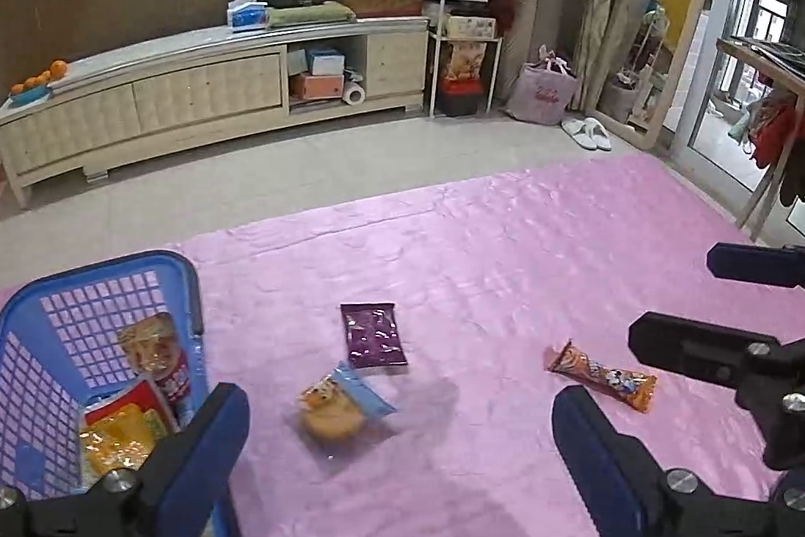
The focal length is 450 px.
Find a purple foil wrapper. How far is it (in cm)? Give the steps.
Location: (372, 333)
Endpoints: (346, 339), (397, 330)
Size in the image = sqrt((397 - 346)^2 + (339 - 330)^2) = 52 px
True size ≈ 4.7 cm
Distance from the camera = focal length * true size / size in the image = 450 * 4.7 / 52 = 40.7 cm
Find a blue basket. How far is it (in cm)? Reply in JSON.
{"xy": [53, 360], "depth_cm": 28.9}
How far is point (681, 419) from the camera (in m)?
0.346
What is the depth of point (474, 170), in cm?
148.9
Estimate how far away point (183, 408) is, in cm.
32.5
